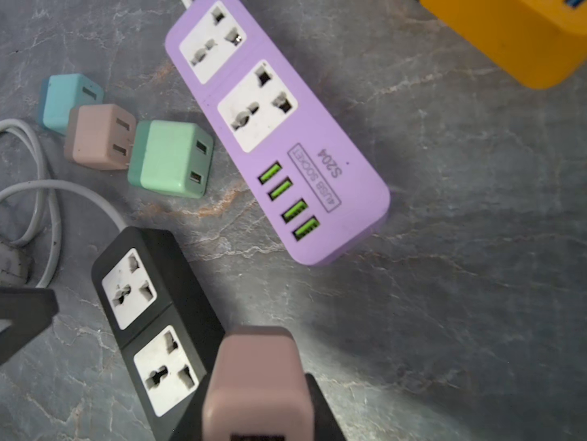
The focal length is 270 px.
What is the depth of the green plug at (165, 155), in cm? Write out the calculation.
Physical size ≈ 5.1 cm
Edges: (132, 150), (210, 164)
Size in pixels = √((210 - 132)² + (164 - 150)²) = 79 px
Depth = focal length · physical size / size in pixels = 270 · 5.1 / 79 = 17.4 cm
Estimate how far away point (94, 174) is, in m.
0.234
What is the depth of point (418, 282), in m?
0.130
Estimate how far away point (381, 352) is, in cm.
13.4
